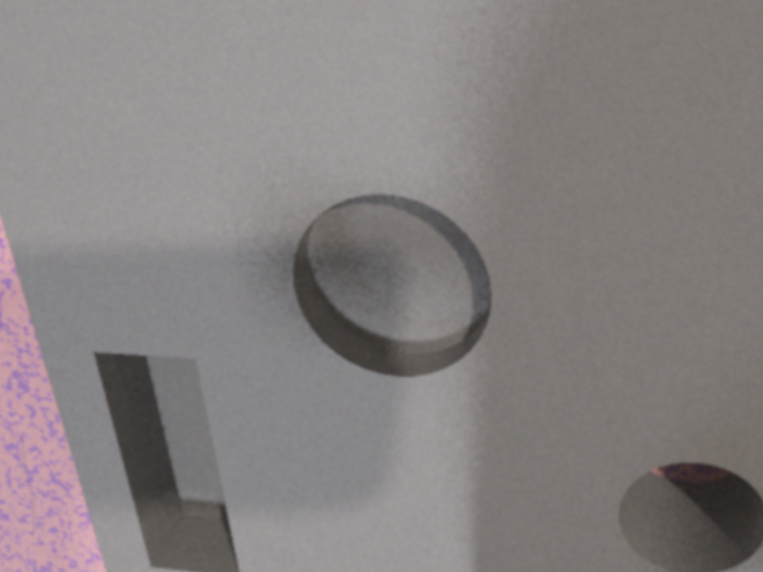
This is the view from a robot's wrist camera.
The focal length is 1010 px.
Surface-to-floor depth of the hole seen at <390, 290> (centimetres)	0.6
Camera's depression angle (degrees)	59
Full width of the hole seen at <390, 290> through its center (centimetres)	2.5
